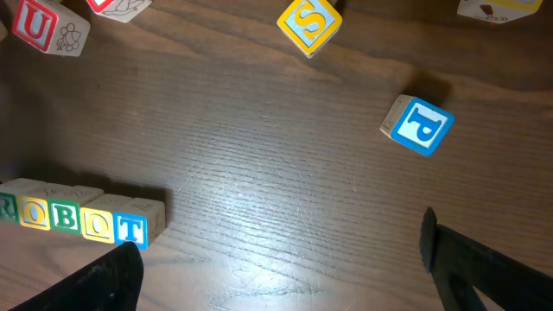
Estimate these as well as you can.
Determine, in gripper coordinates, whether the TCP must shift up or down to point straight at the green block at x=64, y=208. Down
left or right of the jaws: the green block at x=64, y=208 Left
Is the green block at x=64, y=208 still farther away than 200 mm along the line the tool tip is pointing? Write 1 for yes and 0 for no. 0
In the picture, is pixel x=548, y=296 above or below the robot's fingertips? Below
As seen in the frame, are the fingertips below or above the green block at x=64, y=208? Below
